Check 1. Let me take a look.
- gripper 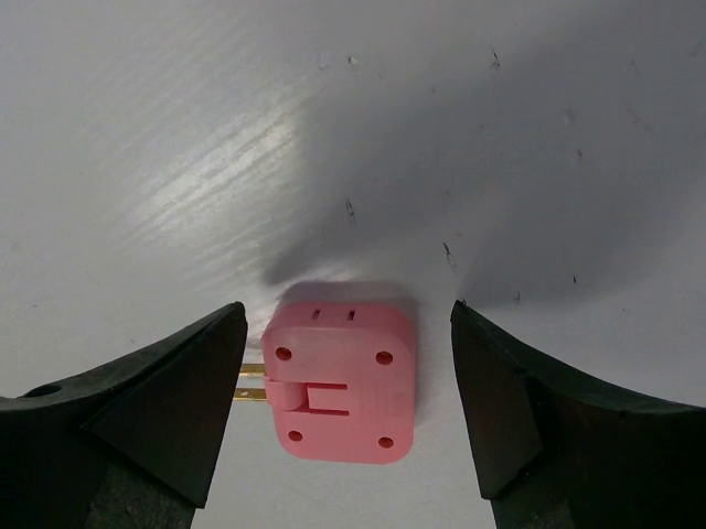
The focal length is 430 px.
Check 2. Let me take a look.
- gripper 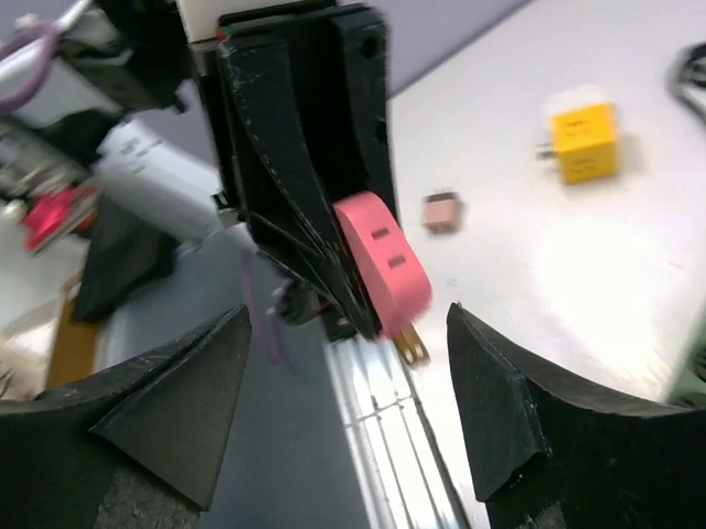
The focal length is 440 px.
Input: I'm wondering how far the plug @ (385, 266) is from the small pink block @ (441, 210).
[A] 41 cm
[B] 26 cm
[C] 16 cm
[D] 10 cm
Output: [A]
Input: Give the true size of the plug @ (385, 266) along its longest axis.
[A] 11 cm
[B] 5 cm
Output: [B]
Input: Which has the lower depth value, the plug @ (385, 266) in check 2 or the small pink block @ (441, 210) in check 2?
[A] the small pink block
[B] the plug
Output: [B]
